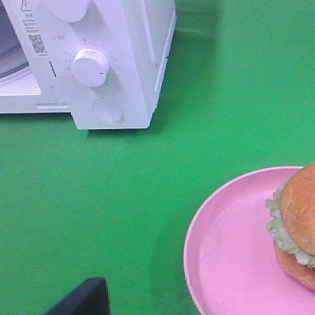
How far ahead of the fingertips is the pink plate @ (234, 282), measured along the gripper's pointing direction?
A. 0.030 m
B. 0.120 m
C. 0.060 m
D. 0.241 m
D
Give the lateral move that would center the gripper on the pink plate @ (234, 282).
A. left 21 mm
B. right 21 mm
B
